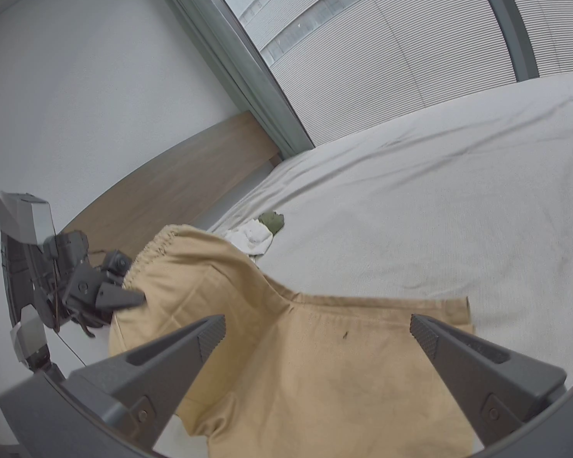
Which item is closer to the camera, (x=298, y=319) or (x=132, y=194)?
(x=298, y=319)

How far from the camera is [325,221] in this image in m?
0.434

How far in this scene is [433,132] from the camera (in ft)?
1.460

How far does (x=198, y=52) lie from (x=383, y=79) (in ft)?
4.275

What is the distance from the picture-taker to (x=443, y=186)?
0.276 m

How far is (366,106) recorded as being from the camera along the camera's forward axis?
0.978m

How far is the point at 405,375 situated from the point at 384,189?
0.343 meters

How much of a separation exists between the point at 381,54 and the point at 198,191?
122.7 cm

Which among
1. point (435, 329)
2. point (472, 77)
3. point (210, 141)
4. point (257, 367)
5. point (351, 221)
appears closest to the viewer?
point (435, 329)

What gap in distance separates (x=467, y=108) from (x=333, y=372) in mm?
812

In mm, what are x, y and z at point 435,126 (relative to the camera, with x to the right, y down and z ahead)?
(453, -318, 466)

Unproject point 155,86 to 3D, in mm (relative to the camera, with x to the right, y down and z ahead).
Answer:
(-827, -830, 946)

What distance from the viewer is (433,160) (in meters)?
0.343

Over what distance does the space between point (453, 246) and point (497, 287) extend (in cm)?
7.7

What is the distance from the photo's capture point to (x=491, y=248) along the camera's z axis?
154 mm

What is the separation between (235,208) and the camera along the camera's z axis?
1.031 m

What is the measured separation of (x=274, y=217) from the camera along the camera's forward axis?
22.15 inches

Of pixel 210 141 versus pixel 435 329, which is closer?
pixel 435 329

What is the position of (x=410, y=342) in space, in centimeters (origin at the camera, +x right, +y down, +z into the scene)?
(11.4, 11.1, 15.5)

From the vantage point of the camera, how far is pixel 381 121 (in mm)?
980

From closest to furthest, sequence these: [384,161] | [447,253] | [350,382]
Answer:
[350,382], [447,253], [384,161]

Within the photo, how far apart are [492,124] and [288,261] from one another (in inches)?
23.22

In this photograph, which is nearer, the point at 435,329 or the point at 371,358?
the point at 435,329
